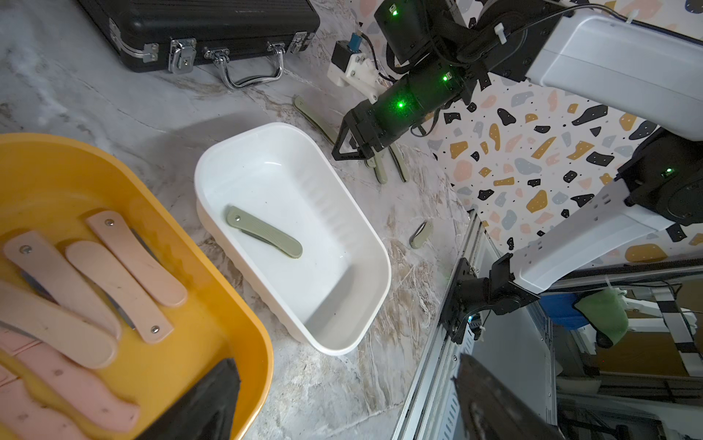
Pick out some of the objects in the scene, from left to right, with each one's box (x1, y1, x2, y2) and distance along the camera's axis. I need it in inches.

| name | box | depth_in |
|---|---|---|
| yellow plastic bin | [0, 134, 273, 440] | 8.3 |
| black briefcase | [78, 0, 320, 80] | 10.0 |
| white plastic bin | [194, 123, 391, 355] | 13.1 |
| green cloth | [573, 288, 629, 345] | 30.5 |

